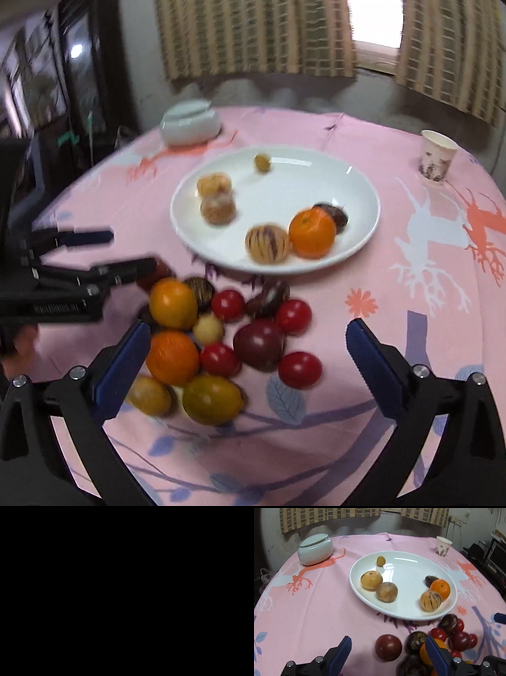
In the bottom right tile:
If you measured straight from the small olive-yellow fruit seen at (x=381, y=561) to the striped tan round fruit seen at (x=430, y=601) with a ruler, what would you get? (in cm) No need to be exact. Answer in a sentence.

It's about 18 centimetres.

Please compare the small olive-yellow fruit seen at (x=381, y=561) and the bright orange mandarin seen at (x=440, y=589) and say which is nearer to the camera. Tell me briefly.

The bright orange mandarin, it seems.

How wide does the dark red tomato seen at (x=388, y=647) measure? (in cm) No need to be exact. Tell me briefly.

Best guess: 4 centimetres.

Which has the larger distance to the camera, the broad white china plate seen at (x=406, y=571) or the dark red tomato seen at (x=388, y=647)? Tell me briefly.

Looks like the broad white china plate.

